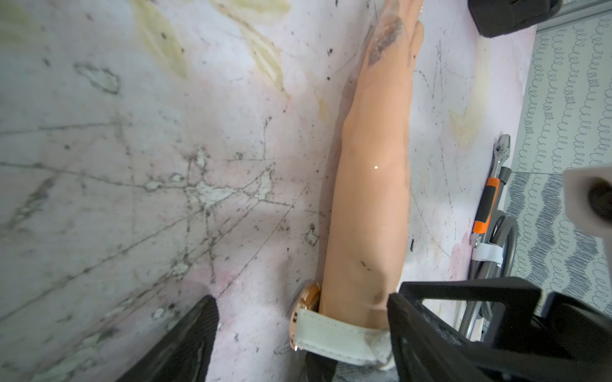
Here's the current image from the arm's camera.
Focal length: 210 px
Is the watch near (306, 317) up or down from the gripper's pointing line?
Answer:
It's down in the gripper's frame.
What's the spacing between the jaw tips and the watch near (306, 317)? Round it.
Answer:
That's about 2 cm.
